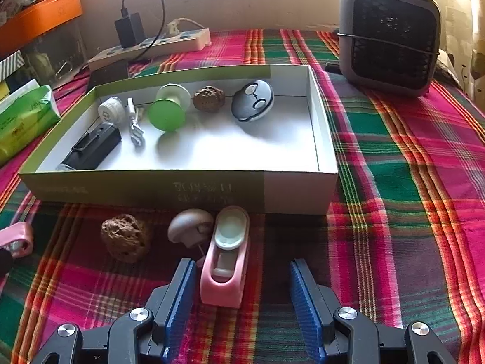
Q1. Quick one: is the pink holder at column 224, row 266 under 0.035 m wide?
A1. yes

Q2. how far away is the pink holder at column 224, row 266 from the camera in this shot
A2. Around 0.113 m.

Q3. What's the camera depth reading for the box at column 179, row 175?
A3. Depth: 0.132 m.

